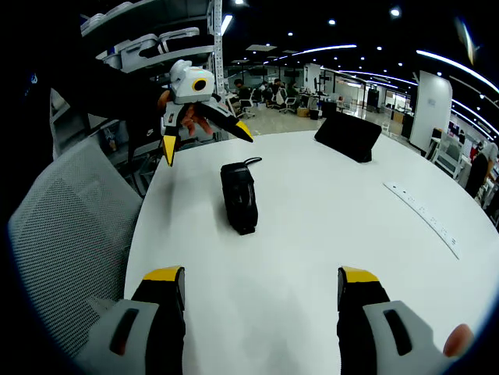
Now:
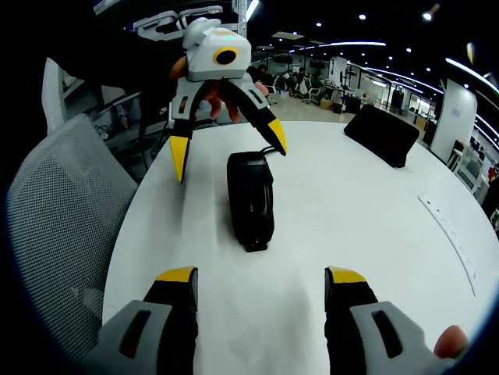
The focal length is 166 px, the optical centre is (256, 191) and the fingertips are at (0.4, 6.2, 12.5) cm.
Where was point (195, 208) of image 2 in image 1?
[197, 212]
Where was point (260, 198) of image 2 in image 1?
[246, 194]
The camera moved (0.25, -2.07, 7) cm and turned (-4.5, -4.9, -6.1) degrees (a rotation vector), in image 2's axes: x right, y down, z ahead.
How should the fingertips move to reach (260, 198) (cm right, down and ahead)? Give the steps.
Match in image 1: (246, 194)
Lens distortion: small
Corrected for the turn = (246, 194) rotated by (4.5, 4.9, 6.1) degrees = (261, 181)
Parallax in y = 181 − 198 = -17 px
Pixels from centre = 181 − 191 = -10 px
Depth = (focal length × move down − pixels from centre × move ahead) / parallax = (166 × (-2.07) − (-10) × 7) / (-17) = (-343.62 − (-70)) / (-17) = -273.62 / (-17) = 16.1 cm
Right of the camera = (x − centre x) × depth / focal length = (260 − 256) × 16.1 / 166 = 0.4 cm
Down from the camera = (y − centre y) × depth / focal length = (198 − 191) × 16.1 / 166 = 0.7 cm
Offset = (right, down, depth) − fingertips = (0.4, 0.7, 16.1) − (0.4, 6.2, 12.5) = (0.0, -5.5, 3.6) cm
If I closed now, would that point be between the fingertips? no
